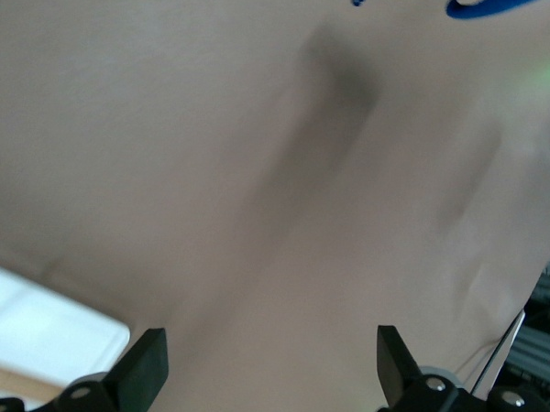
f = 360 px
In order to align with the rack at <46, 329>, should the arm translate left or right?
For the rack at <46, 329>, it's left.
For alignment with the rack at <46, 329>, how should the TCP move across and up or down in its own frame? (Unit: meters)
Move the gripper 0.216 m to the left and 0.068 m down.
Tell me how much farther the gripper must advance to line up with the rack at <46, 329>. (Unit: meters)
The rack at <46, 329> is 0.148 m ahead.
